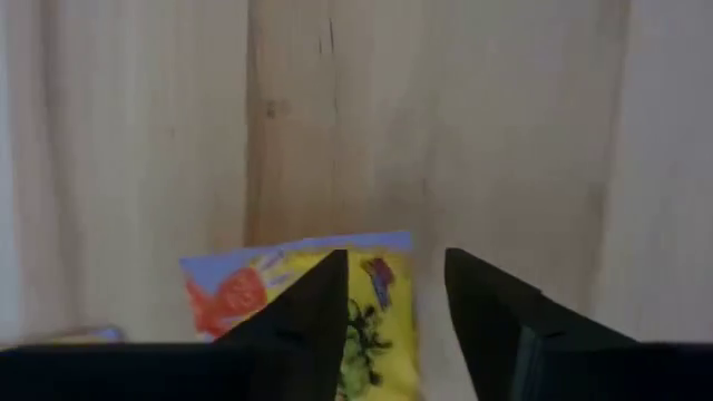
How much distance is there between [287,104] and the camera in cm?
13.6

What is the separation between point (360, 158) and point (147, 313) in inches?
4.19

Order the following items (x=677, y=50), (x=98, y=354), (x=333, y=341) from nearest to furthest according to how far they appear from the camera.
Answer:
(x=98, y=354) → (x=333, y=341) → (x=677, y=50)

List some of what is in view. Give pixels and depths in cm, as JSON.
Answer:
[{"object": "yellow candy packet", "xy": [379, 323], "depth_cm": 12.6}]

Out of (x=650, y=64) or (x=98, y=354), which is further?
(x=650, y=64)

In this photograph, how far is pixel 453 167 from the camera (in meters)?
0.14

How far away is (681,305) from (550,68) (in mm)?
108

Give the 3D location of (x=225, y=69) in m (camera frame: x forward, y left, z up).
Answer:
(0.135, 0.050, 0.051)

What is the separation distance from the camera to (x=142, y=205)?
5.54 inches

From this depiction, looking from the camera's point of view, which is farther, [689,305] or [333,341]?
[689,305]

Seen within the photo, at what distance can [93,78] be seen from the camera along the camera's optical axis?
5.35 inches

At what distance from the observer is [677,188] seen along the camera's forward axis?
0.14 metres

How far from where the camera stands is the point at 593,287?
0.468 ft

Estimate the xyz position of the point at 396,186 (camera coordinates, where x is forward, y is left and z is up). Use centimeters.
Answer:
(13.9, -1.4, 0.7)

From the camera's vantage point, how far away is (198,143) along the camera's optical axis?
5.43 inches

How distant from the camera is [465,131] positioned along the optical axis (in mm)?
137

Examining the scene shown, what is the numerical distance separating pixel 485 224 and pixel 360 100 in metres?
0.07

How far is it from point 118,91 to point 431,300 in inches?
5.73
